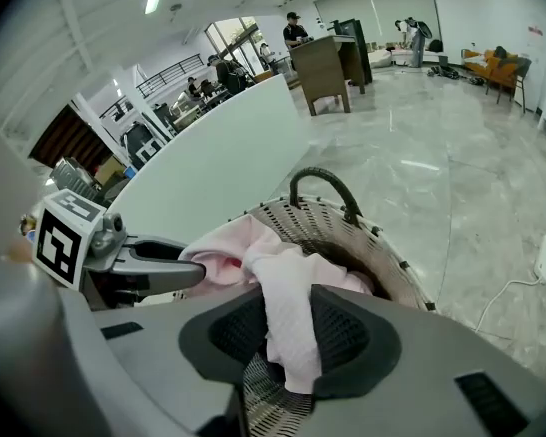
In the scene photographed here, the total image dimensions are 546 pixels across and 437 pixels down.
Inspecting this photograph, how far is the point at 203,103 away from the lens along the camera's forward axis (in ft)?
9.353

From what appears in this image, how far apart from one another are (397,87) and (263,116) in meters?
2.131

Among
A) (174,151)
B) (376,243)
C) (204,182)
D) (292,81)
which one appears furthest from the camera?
(292,81)

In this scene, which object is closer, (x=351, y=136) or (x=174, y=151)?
(x=174, y=151)

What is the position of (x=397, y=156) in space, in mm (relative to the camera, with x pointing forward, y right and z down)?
(664, 709, -354)

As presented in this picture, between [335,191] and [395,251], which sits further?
[335,191]

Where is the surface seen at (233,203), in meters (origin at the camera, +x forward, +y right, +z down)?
(0.770, -0.203, -0.076)

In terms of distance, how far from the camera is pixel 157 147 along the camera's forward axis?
939 mm

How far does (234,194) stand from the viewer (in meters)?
0.759

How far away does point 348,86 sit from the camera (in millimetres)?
1842

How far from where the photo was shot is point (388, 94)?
1170 millimetres

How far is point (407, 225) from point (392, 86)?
7.559ft

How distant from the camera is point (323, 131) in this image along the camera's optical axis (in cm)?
117.1

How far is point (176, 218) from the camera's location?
0.589 m

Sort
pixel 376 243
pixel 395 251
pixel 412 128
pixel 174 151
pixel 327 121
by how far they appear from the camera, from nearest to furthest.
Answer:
pixel 395 251
pixel 376 243
pixel 174 151
pixel 412 128
pixel 327 121

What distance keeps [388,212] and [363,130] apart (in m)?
0.800

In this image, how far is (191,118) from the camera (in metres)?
2.582

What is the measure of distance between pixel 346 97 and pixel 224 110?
48.68 inches

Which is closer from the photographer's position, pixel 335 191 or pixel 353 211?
pixel 353 211

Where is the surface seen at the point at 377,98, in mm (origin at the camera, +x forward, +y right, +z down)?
(1194, 1159, -1367)

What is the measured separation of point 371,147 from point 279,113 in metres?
0.624

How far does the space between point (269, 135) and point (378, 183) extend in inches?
25.48

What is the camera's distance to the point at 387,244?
0.131m
